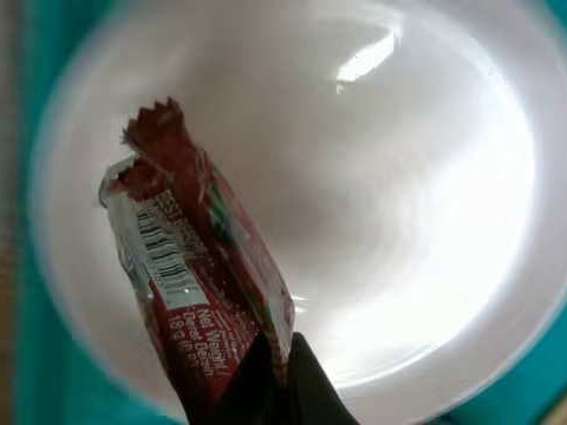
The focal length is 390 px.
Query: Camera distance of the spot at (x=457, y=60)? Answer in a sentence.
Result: It's about 5.3 inches away.
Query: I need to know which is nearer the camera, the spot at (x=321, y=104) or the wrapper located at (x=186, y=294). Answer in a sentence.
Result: The wrapper located at (x=186, y=294) is nearer the lens.
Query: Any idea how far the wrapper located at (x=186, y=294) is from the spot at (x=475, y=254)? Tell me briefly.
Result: Roughly 4.9 inches.
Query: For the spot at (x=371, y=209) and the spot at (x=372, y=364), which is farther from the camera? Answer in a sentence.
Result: I think the spot at (x=372, y=364).
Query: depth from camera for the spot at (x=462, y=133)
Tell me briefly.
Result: Roughly 5.5 inches.
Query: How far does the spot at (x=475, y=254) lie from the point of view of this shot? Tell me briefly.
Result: Somewhere near 6.3 inches.
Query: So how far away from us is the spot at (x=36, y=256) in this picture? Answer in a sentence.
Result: I'd estimate 6.1 inches.
